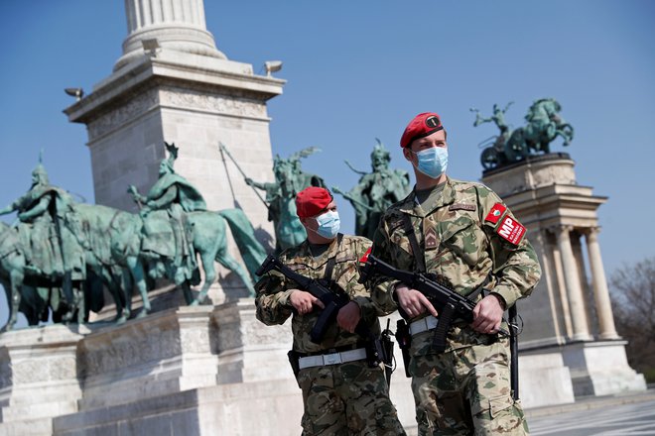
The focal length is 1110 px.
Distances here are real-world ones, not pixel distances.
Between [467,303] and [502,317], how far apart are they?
0.59 feet

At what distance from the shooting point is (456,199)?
5.28 metres

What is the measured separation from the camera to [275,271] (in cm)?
655

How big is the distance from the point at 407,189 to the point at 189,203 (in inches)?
213

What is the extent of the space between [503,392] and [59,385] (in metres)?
15.1

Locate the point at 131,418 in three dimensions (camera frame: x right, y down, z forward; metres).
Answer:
(-2.46, 2.53, 13.91)

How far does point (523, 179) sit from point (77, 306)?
2773 cm

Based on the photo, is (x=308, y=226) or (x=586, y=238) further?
(x=586, y=238)

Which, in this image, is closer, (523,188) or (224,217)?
(224,217)

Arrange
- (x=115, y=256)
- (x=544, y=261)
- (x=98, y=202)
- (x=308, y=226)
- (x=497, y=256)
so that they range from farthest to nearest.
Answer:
(x=544, y=261)
(x=98, y=202)
(x=115, y=256)
(x=308, y=226)
(x=497, y=256)

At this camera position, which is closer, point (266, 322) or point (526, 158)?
point (266, 322)

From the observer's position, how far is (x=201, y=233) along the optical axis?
18703 millimetres

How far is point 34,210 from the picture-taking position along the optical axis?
63.1 feet

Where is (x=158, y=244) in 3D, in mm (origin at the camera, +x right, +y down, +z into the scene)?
(-2785, 433, 18203)

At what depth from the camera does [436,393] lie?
505cm

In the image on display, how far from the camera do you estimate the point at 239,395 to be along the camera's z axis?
43.1 ft

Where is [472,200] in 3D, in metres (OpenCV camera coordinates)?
(0.69, -0.08, 5.27)

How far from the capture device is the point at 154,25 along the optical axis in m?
23.1

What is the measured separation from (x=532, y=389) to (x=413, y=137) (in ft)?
55.2

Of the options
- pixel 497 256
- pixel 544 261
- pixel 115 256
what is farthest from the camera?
pixel 544 261

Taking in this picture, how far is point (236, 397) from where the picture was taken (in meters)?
13.1

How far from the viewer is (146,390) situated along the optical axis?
17.2 m

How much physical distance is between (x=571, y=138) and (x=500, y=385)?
42214 millimetres
